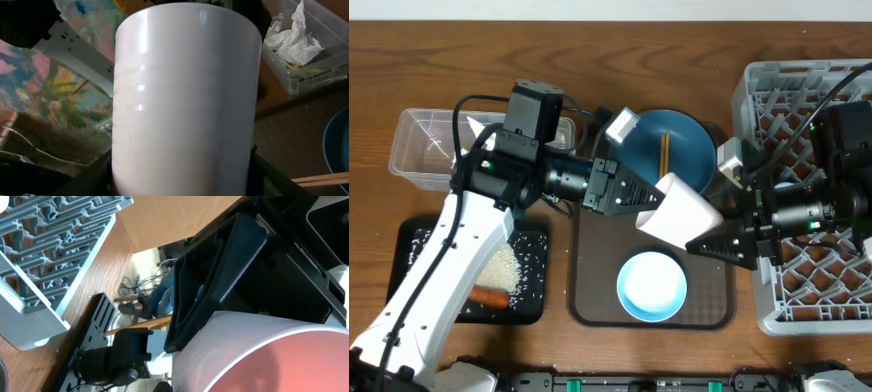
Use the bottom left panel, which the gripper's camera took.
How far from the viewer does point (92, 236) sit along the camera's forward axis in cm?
55.3

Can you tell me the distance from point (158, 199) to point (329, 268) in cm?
74.2

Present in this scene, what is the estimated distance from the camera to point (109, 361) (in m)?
0.419

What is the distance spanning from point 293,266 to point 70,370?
413 millimetres

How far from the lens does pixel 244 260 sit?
0.127 m

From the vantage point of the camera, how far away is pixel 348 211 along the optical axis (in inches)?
4.68

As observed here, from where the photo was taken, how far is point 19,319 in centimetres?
33.9

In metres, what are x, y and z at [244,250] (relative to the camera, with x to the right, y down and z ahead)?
(0.035, -0.022, 0.127)

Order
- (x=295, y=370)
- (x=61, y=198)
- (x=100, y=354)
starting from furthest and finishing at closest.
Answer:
(x=61, y=198) > (x=100, y=354) > (x=295, y=370)

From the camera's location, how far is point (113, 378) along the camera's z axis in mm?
415

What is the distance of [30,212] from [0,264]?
0.111m

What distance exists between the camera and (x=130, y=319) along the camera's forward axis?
2.069 m

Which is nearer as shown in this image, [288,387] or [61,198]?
[288,387]

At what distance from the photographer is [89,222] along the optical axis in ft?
1.927

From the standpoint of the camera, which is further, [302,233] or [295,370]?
[302,233]

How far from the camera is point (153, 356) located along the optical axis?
39.4 centimetres

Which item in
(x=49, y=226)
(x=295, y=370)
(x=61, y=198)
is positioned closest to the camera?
(x=295, y=370)

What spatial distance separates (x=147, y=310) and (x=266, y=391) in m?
1.921

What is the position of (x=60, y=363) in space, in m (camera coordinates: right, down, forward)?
(-0.207, 0.127, 0.455)

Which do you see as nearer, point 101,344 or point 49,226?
point 49,226

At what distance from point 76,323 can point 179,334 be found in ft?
1.496

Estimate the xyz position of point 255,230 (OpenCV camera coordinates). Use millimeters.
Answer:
(42, -32, 131)

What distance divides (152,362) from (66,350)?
0.189 meters
